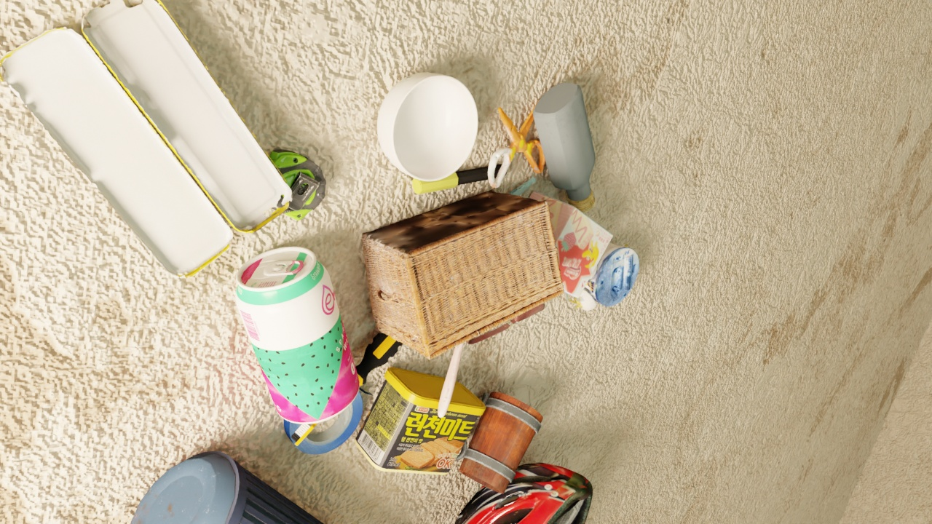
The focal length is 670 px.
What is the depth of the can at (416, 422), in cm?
81.3
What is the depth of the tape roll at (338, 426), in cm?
75.2
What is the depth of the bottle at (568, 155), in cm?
81.7
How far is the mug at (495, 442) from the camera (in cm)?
89.2
